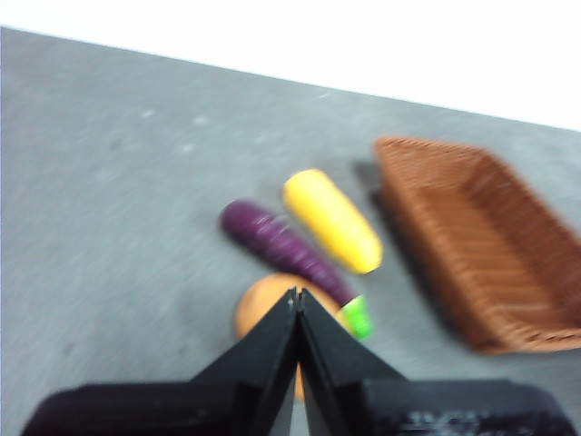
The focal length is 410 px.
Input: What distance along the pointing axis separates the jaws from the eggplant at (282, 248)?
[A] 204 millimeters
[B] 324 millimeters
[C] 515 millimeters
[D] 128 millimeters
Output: [A]
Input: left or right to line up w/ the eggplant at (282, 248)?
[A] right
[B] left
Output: [B]
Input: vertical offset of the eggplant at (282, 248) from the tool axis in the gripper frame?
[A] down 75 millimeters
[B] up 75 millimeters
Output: [A]
